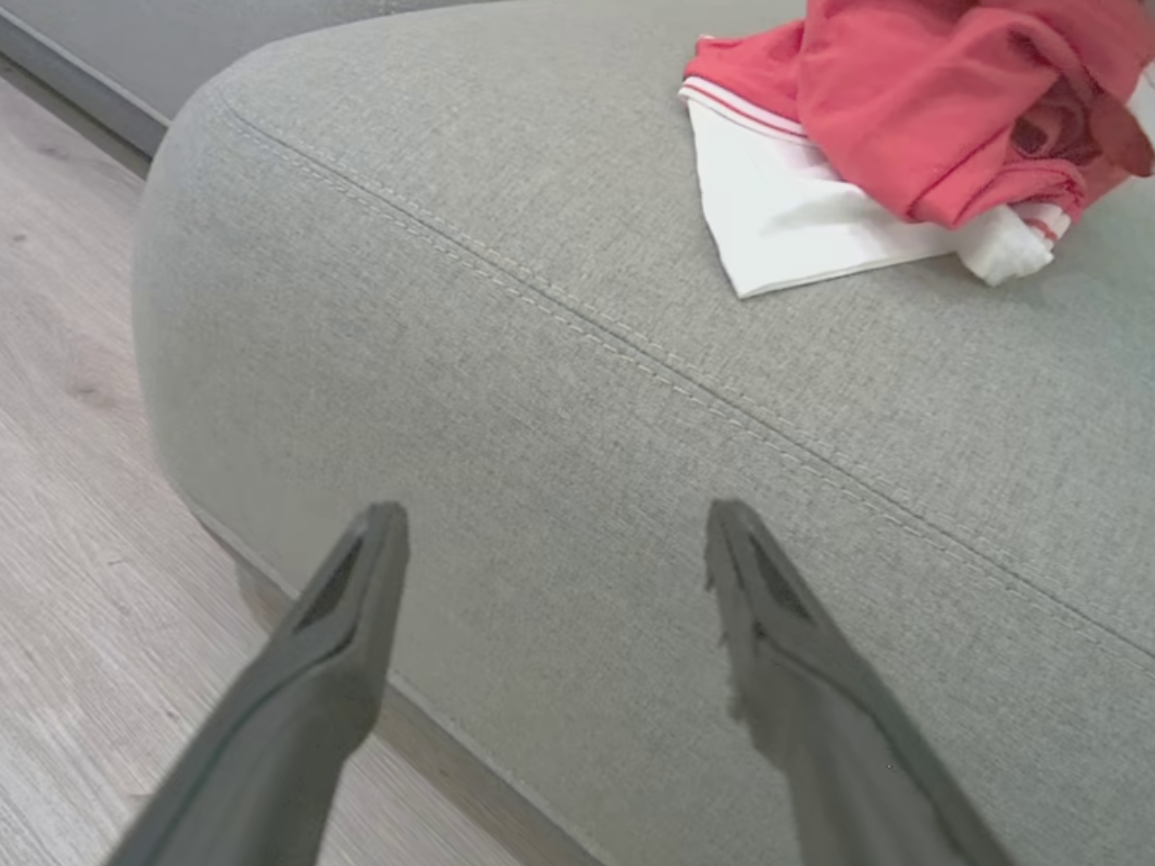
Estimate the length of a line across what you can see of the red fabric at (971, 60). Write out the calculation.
Physical size ~ 17.9 cm
Endpoints: (693, 60), (1151, 60)
Apparent size = 1151 - 693 = 458 px
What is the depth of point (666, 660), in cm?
26.3
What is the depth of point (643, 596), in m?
0.26
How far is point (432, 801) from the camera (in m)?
0.45
